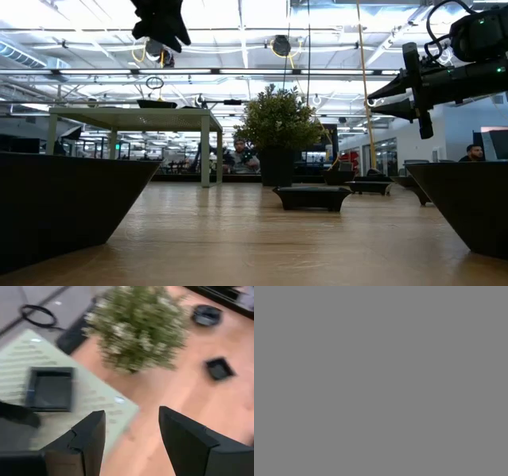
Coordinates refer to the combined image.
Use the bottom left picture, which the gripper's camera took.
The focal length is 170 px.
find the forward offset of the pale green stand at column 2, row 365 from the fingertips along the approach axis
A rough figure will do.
Around 6 in to go.
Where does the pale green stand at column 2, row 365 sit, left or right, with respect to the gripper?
Left for the pale green stand at column 2, row 365.
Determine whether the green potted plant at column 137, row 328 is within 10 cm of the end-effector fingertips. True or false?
false
